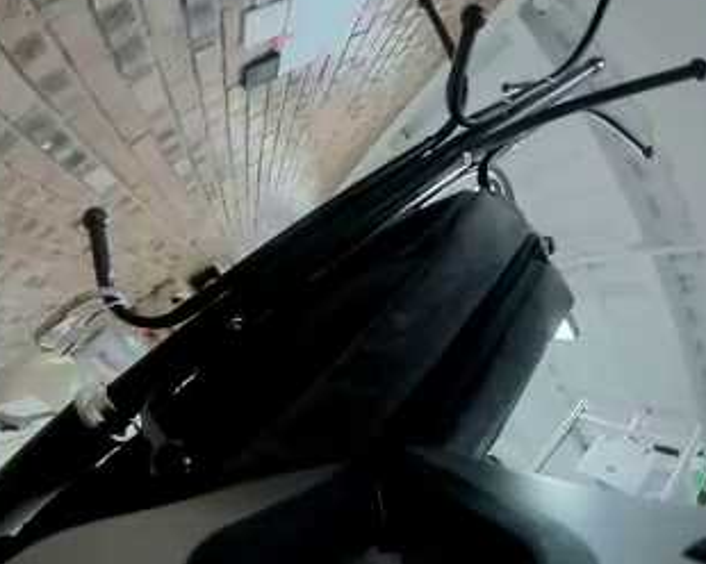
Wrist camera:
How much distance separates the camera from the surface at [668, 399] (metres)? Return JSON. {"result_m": 1.942}
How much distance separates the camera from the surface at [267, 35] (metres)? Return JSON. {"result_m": 0.582}
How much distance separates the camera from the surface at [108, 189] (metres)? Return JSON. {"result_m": 0.705}
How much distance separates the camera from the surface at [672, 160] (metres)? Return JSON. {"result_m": 1.155}
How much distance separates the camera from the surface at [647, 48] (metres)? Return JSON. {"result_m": 0.957}
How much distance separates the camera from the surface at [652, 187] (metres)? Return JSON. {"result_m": 1.317}
